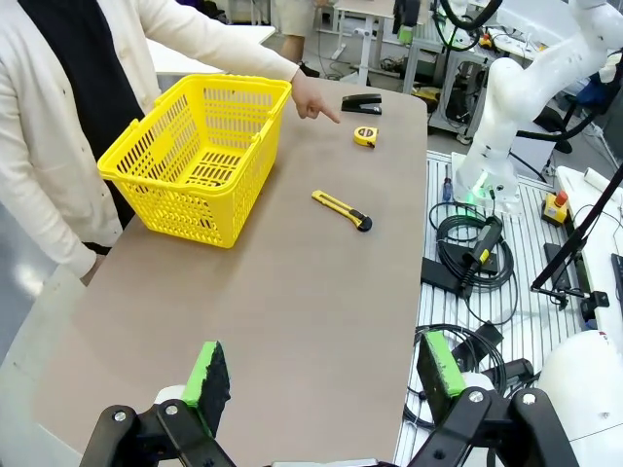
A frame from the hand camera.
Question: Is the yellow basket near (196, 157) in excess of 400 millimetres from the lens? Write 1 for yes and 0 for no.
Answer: 1

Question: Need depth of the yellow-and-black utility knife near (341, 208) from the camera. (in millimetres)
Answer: ~711 millimetres

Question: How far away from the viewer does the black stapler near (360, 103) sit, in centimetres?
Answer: ~95.7 centimetres

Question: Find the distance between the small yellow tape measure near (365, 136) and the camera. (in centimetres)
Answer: ~85.7 centimetres

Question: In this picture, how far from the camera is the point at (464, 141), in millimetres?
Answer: ~2425 millimetres

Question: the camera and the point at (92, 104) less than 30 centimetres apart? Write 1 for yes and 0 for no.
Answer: 0

